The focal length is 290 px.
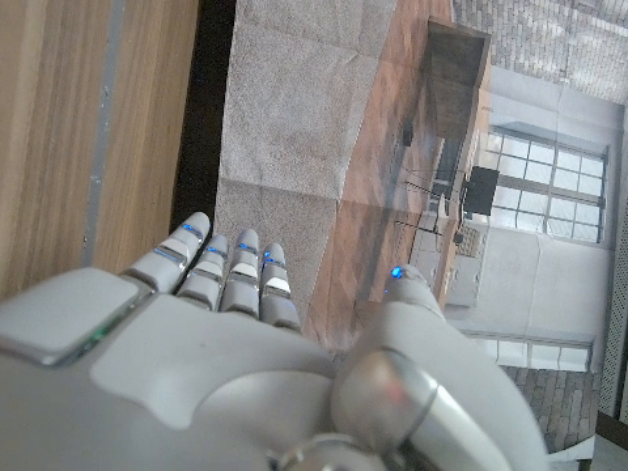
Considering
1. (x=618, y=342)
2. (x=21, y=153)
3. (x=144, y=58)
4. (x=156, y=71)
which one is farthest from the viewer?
(x=618, y=342)

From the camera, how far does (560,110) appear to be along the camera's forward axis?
576 mm

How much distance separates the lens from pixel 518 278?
56.7 cm

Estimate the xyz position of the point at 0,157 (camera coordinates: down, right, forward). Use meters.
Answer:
(-0.035, -0.150, 0.130)

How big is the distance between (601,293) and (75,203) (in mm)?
858

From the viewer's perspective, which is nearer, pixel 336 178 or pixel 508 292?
pixel 336 178

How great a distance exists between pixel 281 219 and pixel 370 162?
0.564 feet

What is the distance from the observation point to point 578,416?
61.3cm

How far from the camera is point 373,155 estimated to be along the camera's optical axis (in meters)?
0.490

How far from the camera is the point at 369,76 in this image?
0.484 metres

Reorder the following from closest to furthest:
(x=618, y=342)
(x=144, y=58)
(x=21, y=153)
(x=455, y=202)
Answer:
(x=21, y=153), (x=144, y=58), (x=455, y=202), (x=618, y=342)

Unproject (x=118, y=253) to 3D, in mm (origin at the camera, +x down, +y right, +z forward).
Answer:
(16, -194, 274)

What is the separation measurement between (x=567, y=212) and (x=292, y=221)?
532mm

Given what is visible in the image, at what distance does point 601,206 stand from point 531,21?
0.350m

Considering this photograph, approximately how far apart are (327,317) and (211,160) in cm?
29.8

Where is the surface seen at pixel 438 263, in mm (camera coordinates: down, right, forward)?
(46, 219, 526)

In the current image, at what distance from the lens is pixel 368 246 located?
493 millimetres

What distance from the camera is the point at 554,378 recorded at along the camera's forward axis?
0.595 metres

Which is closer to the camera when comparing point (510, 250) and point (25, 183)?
point (25, 183)

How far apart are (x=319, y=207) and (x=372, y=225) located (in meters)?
0.095

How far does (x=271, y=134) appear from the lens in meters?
0.449

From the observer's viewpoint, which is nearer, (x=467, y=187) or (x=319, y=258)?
(x=319, y=258)

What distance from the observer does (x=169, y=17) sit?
32.9 cm
